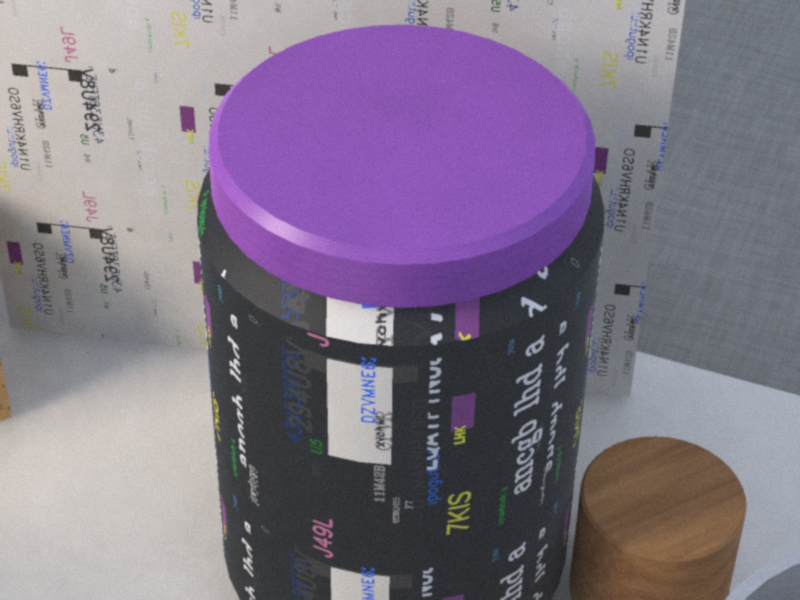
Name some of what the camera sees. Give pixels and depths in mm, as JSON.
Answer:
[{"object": "jar", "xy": [398, 317], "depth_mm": 356}]

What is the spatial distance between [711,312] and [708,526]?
0.391 feet

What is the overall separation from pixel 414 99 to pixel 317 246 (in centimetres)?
4.9

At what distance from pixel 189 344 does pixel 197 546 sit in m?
0.072

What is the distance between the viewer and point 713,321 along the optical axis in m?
0.528

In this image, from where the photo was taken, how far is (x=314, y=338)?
1.178 feet

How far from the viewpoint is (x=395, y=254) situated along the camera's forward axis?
346 mm

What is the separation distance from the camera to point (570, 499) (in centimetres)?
43.2

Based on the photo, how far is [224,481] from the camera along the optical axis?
0.422 metres

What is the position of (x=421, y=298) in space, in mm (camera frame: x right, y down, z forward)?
(4, 0, 352)

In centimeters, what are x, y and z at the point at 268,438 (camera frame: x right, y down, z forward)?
(-2.8, 2.9, 38.8)

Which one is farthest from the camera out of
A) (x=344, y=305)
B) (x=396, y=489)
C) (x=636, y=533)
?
(x=636, y=533)

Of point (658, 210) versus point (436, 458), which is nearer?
point (436, 458)

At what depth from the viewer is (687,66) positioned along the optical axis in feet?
2.039

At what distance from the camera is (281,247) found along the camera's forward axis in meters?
0.353

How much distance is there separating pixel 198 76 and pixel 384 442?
12.3cm

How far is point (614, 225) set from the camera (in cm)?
46.4

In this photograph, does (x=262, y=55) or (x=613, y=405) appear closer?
(x=262, y=55)
